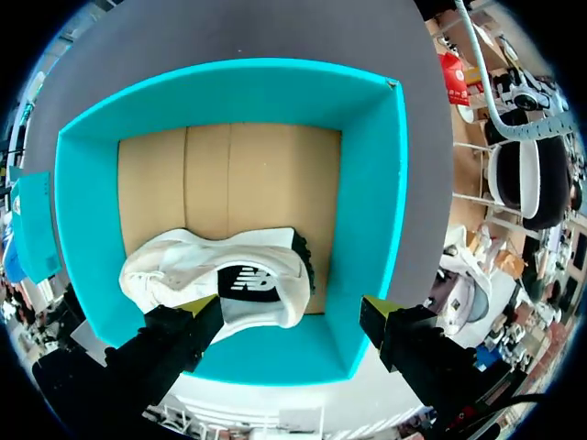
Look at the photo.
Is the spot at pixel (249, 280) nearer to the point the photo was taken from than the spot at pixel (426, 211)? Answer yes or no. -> Yes
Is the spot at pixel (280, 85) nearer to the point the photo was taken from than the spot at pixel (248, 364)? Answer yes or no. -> Yes
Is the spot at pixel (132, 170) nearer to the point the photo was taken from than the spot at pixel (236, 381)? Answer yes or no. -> No
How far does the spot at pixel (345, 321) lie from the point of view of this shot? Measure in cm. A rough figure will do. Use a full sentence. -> The spot at pixel (345, 321) lies at roughly 20 cm from the camera.
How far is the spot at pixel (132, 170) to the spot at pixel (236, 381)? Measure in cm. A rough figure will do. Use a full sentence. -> The direct distance between the spot at pixel (132, 170) and the spot at pixel (236, 381) works out to 33 cm.
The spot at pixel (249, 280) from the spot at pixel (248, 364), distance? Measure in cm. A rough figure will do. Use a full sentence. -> The 3D distance between the spot at pixel (249, 280) and the spot at pixel (248, 364) comes to 11 cm.
